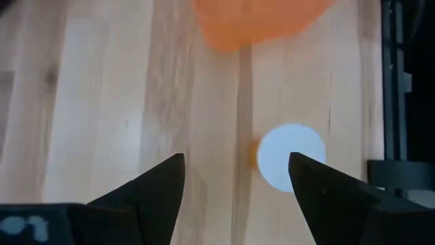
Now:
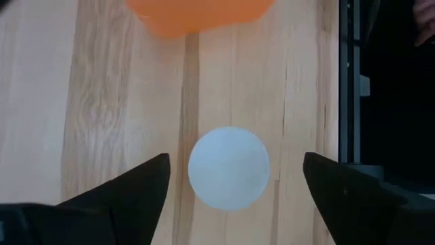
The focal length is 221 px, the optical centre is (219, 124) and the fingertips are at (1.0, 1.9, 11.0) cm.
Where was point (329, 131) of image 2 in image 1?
[374, 130]
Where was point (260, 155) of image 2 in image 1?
[318, 149]
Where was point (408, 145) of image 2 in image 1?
out of view
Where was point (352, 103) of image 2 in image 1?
[396, 101]
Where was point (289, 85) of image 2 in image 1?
[334, 89]
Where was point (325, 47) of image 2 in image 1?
[368, 52]
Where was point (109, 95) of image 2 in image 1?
[177, 100]
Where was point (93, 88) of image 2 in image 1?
[164, 94]
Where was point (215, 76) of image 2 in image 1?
[266, 83]
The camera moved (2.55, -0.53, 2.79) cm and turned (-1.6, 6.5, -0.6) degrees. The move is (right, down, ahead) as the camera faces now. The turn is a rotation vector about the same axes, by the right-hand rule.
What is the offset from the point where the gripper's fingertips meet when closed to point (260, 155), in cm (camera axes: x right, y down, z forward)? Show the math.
In image 1: (318, 149)
Lens distortion: small
With the camera's turn undone = (318, 149) rotated by (1.6, -6.5, 0.6) degrees = (289, 143)
Disparity in x = 289 - 260 = 29 px
Pixels from centre = 289 - 219 = 70 px
Depth = (focal length * move right - pixels from centre * move ahead) / disparity = (221 * 2.55 - 70 * 2.79) / 29 = (563.55 - 195.3) / 29 = 368.25 / 29 = 12.7 cm
Right of the camera = (x - centre x) * depth / focal length = (260 - 219) * 12.7 / 221 = 2.4 cm
Down from the camera = (y - centre y) * depth / focal length = (155 - 124) * 12.7 / 221 = 1.8 cm
Offset = (right, down, depth) - fingertips = (2.4, 1.8, 12.7) - (1.0, 1.9, 11.0) = (1.4, -0.1, 1.7) cm
If I closed now, would that point be between the fingertips? no
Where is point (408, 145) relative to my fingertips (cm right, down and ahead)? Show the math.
In image 1: out of view, so can't triangulate
Depth: about 21.6 cm
Right of the camera: about 18.7 cm
Down from the camera: about 2.1 cm
Offset = (right, down, depth) - fingertips = (18.7, 2.1, 21.6) - (1.0, 1.9, 11.0) = (17.7, 0.2, 10.6) cm
If I closed now, would that point be between the fingertips? no
